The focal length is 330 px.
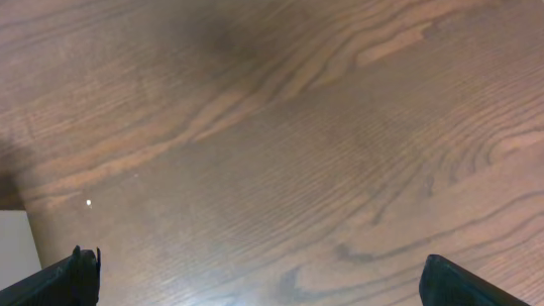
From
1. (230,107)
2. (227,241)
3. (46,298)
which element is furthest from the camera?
(230,107)

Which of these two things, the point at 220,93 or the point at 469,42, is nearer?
the point at 220,93

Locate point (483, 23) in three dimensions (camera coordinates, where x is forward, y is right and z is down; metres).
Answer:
(0.447, 0.282, -0.172)

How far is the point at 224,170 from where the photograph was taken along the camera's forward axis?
383 millimetres

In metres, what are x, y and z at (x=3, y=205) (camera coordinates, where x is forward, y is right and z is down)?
(0.354, -0.304, 0.059)

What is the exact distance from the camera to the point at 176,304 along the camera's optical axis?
0.35m

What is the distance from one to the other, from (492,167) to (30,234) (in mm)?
546

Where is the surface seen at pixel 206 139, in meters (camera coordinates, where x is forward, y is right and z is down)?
(0.388, -0.078, -0.016)

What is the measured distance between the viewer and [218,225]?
37.1 cm

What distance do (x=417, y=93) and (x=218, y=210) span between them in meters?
0.29

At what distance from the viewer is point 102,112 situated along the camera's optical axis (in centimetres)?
38.3

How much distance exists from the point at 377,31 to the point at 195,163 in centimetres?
28.8

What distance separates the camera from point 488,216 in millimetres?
399

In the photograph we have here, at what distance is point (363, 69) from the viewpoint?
421 millimetres

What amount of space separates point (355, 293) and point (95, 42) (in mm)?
432

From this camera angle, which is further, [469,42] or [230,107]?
[469,42]

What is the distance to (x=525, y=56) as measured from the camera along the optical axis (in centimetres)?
44.4

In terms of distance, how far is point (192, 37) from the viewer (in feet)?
1.34

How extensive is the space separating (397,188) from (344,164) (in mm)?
69

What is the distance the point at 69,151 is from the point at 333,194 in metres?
0.31

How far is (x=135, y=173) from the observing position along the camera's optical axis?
37.4 centimetres

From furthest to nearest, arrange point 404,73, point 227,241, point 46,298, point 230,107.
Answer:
1. point 404,73
2. point 230,107
3. point 227,241
4. point 46,298

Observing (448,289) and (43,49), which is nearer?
(448,289)
